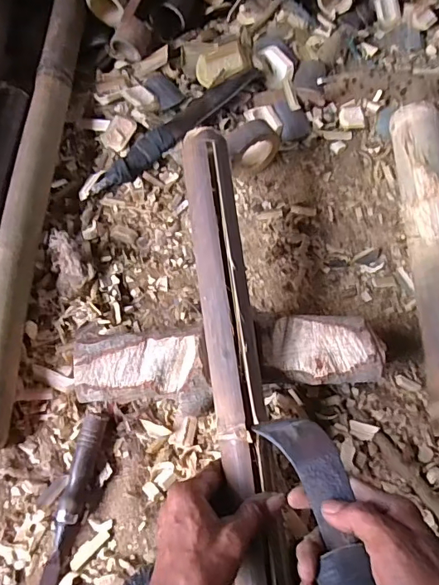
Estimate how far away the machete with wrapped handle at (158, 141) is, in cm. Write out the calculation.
Edge pixels: (95, 195), (251, 67)
Actual size ≈ 27.2 cm
Apparent size = √((251 − 95)² + (195 − 67)²) = 202 px
Focal length ≈ 470 px
Distance from the camera = focal length × actual size ÷ apparent size = 470 × 27.2 ÷ 202 = 63.3 cm
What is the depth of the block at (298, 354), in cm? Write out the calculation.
Edge pixels: (73, 373), (385, 360)
Actual size ≈ 35.0 cm
Apparent size = √((385 − 73)² + (373 − 360)²) = 312 px
Distance from the camera = focal length × actual size ÷ apparent size = 470 × 35.0 ÷ 312 = 52.7 cm
